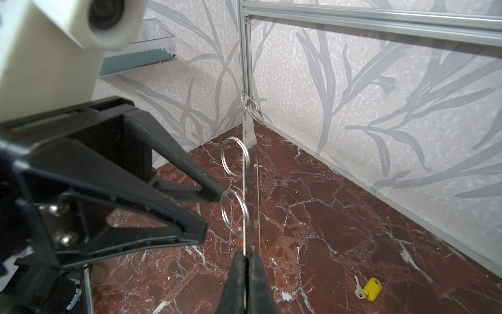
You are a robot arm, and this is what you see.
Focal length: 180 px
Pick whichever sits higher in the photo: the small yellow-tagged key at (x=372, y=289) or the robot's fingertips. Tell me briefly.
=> In the photo, the robot's fingertips appear higher than the small yellow-tagged key at (x=372, y=289).
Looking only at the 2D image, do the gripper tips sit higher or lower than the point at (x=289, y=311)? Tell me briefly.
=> The gripper tips are higher in the 2D image.
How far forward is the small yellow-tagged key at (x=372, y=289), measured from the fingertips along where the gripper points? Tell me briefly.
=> 14.9cm or so.
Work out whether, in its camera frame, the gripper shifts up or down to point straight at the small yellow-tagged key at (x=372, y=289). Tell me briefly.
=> Should be down.
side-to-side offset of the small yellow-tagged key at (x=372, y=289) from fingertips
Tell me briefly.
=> Estimate: 27.1cm right.
